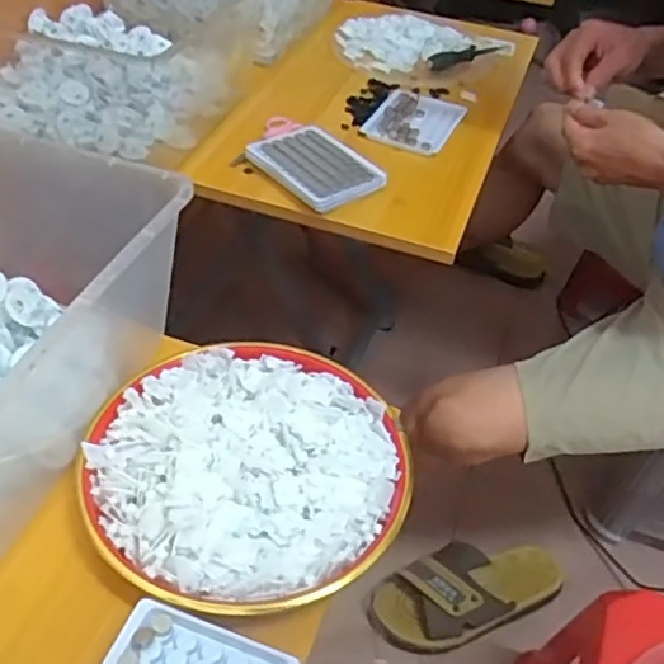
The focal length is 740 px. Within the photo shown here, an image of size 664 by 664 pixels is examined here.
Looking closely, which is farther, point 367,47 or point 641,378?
point 367,47

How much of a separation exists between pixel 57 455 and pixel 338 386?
0.664 ft

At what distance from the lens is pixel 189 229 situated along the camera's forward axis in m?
1.252

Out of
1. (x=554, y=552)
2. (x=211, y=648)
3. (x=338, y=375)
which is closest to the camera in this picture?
(x=211, y=648)

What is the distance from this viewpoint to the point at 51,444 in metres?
0.497

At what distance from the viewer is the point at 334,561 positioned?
0.446m

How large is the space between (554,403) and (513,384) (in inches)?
1.77

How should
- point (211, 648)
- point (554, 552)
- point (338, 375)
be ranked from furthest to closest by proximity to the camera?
point (554, 552), point (338, 375), point (211, 648)

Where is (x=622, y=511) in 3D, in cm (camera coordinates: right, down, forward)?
(40.4, 24.9, 102.5)

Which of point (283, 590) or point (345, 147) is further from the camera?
point (345, 147)

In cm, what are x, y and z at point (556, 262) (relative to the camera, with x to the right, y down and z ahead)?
(42.8, -13.3, 141.8)

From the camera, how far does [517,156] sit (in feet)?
3.872

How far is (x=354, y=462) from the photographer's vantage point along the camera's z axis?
19.51 inches

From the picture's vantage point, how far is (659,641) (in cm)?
67.8

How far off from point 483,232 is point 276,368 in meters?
0.797

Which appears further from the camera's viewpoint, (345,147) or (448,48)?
(448,48)

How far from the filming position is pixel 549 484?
1.118m

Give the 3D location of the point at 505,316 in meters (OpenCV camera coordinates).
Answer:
(0.331, -0.029, 1.413)

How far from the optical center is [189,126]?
830mm

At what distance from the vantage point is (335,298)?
1.345m

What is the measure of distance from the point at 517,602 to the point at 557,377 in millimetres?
334

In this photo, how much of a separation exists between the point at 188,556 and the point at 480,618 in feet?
1.988

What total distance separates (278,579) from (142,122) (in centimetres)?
56.0
